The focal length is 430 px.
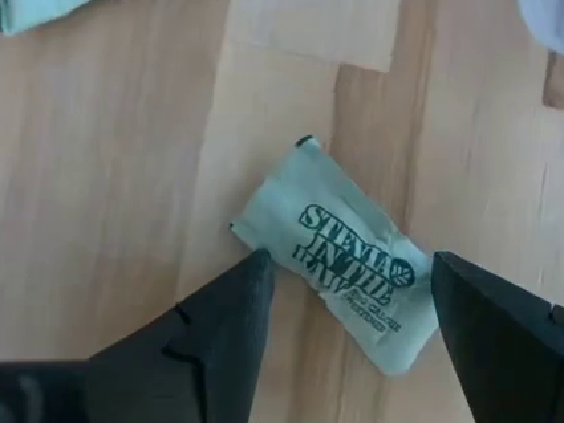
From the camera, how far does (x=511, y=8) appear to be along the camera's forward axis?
4.27 inches

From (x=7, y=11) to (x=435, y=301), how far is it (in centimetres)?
11.9

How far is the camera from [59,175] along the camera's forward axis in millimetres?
107

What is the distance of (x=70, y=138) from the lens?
0.107m

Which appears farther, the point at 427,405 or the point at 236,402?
the point at 427,405

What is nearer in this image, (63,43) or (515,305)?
(515,305)

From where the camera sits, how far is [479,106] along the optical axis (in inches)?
4.28

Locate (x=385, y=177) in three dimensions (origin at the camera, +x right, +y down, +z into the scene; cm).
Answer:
(2.7, -0.9, 10.9)

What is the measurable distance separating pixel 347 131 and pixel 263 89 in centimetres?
2.3

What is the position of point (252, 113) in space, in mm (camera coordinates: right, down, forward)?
(-7, -24, 108)

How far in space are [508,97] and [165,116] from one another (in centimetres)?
8.9

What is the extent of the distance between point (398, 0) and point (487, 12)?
0.024m

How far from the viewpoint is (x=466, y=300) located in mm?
87

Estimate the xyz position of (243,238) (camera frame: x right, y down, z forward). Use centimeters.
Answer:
(-0.9, 0.6, 10.8)

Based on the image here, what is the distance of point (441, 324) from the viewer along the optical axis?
0.330 ft

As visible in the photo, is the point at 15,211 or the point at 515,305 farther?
the point at 15,211

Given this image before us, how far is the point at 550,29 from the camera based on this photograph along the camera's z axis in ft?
0.355

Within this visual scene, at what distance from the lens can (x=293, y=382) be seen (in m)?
0.109

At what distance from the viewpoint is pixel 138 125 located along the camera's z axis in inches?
4.24

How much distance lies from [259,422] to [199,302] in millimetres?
49

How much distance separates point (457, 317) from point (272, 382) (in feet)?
0.156
